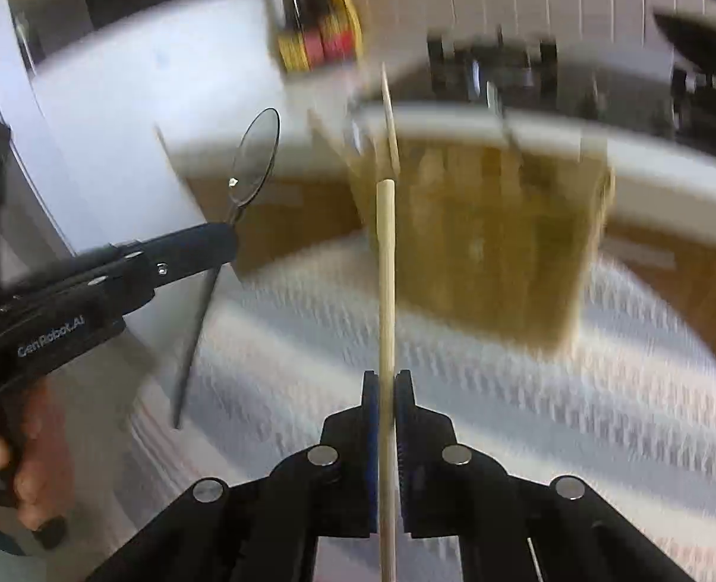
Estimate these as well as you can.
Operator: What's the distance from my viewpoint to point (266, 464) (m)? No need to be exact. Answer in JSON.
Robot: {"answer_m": 0.28}
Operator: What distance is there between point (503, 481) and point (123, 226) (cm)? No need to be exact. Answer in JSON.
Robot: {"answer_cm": 67}
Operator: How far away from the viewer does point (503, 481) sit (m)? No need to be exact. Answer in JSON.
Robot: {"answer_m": 0.07}
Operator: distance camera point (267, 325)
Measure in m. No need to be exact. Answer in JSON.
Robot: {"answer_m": 0.38}
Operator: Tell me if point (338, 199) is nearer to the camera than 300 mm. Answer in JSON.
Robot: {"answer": false}
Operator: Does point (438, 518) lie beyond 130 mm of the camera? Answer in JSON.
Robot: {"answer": false}
